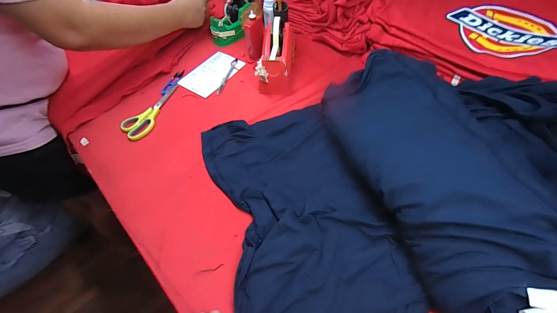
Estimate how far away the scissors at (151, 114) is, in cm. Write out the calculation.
Edges: (120, 127), (178, 86)
Actual size parallel to the image plane ≈ 17.2 cm
Size in pixels = √((178 - 120)² + (127 - 86)²) = 71 px
Focal length ≈ 250 px
Depth = focal length × actual size / size in pixels = 250 × 17.2 / 71 = 60.6 cm
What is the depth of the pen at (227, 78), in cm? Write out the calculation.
Edges: (237, 58), (218, 95)
Actual size parallel to the image plane ≈ 11.1 cm
Size in pixels = √((237 - 218)² + (95 - 58)²) = 42 px
Depth = focal length × actual size / size in pixels = 250 × 11.1 / 42 = 66.1 cm
